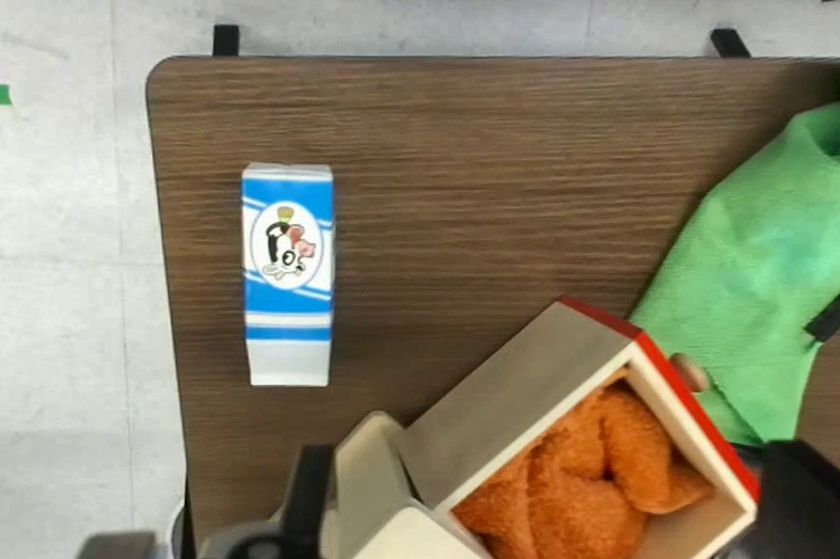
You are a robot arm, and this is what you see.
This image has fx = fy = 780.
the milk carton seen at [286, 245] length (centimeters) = 10
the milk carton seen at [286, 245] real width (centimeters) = 4
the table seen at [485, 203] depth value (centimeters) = 38
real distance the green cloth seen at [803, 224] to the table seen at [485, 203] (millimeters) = 152
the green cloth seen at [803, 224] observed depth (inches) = 15
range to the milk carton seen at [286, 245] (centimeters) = 33
